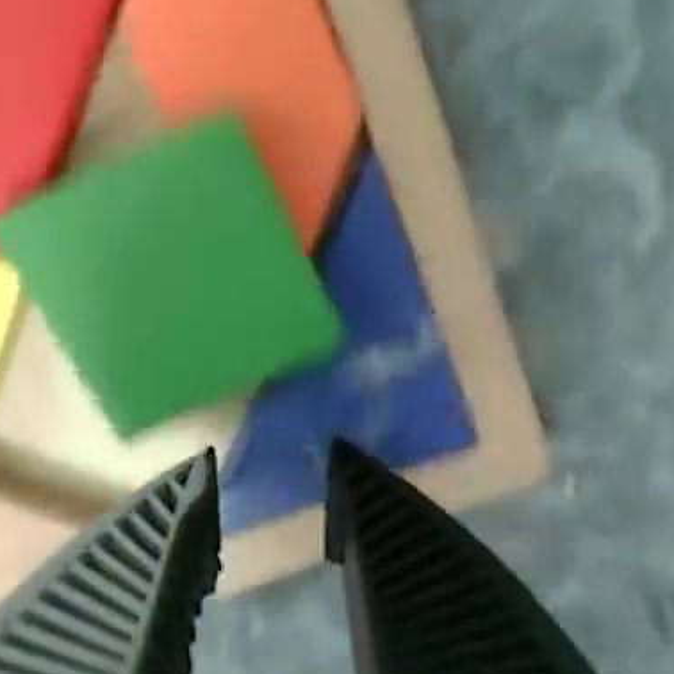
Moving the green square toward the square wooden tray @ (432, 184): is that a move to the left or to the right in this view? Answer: right
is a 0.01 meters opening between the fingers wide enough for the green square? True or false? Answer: false
